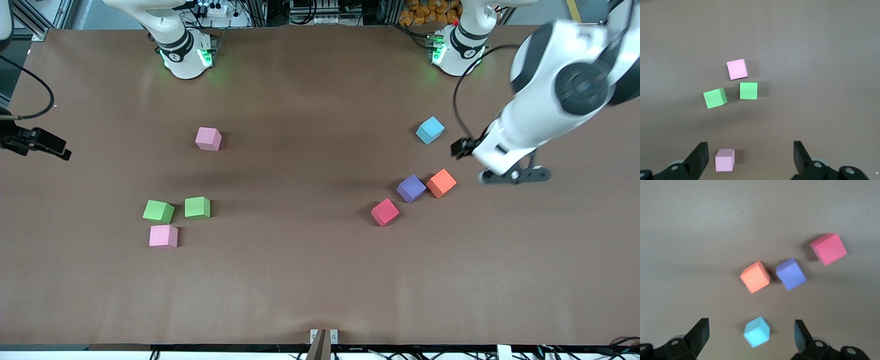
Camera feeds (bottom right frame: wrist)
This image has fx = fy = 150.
Measured from the fingertips, the light blue block near column 756, row 331 is 326 millimeters away.
